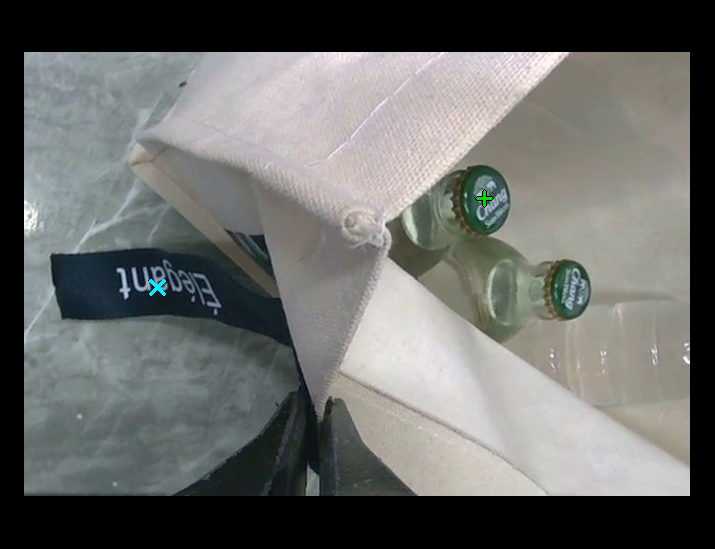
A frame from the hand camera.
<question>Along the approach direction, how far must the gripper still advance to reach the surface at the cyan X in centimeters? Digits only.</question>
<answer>13.7</answer>
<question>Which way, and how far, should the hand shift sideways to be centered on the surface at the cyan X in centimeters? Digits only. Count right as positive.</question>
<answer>-10.0</answer>
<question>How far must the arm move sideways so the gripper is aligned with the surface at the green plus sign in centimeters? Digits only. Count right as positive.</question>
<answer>+6.1</answer>
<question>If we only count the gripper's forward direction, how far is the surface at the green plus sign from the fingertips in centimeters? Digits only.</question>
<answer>9.5</answer>
